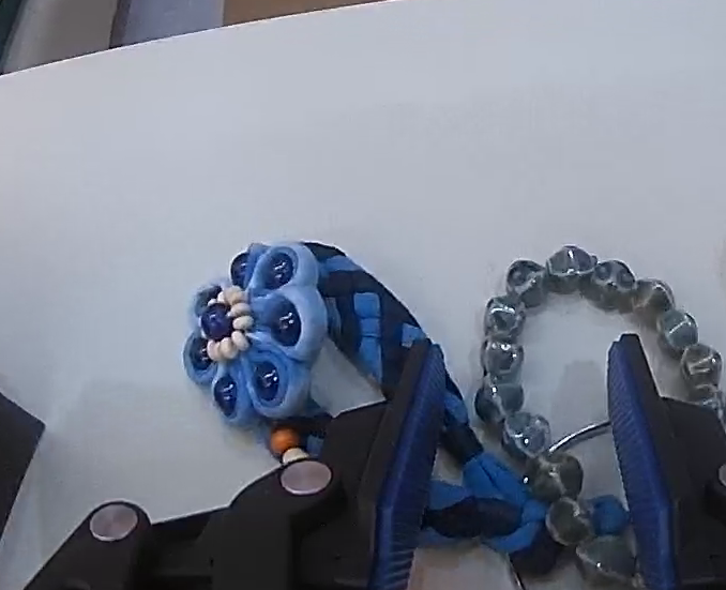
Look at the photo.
(1) If I'm looking through this camera, how far away is the flower at 272,328?
Solution: Roughly 126 millimeters.
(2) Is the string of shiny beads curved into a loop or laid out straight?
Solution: Curved into a loop
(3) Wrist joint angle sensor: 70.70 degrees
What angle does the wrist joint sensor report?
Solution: 70.70 degrees
(4) Depth estimate for the white table at 99,200, please.
Solution: Roughly 166 millimeters.
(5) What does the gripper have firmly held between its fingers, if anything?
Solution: Nothing, as far as can be seen
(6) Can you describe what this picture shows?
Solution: A black gripper with blue pads is over a white surface where a blue braided band with a flower decoration lies beside a string of shiny grey-green beads.
